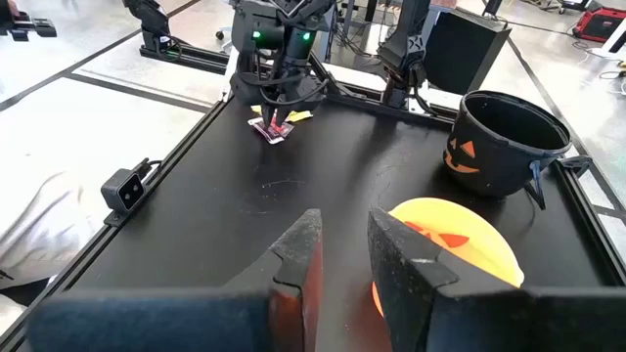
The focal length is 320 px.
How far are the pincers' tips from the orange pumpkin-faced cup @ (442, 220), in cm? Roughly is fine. That's about 33 cm.
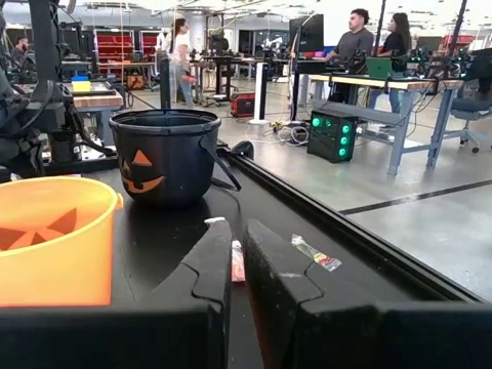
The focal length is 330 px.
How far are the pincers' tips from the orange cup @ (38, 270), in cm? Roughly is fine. That's about 17 cm.
